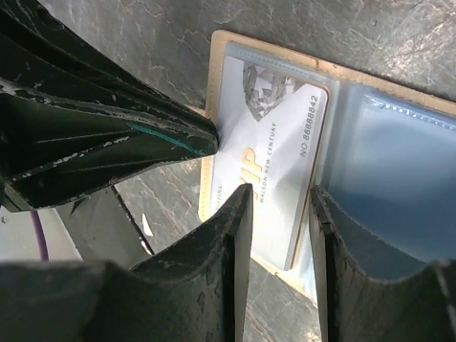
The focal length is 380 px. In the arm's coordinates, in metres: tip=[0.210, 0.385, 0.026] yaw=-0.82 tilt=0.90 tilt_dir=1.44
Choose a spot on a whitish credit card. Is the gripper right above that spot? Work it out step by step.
Whitish credit card: pixel (271, 111)
Spot straight below the gripper: (295, 186)
Error right in the picture ≈ -0.012 m
Error up in the picture ≈ 0.031 m
Picture right, in the arm's axes = (cos(yaw), sin(yaw)) = (cos(-0.82), sin(-0.82)) = (0.682, -0.731)
Picture up, in the arm's axes = (-sin(yaw), cos(yaw)) = (0.731, 0.682)
Move = error right × picture right + error up × picture up = -0.012 × (0.682, -0.731) + 0.031 × (0.731, 0.682) = (0.014, 0.030) m
New position = tip + move = (0.210, 0.385) + (0.014, 0.030) = (0.224, 0.415) m
Distance to move = √(0.014² + 0.030²) = 0.033 m
Lined up (within 0.02 m)? 0.033 ≥ 0.02, so no
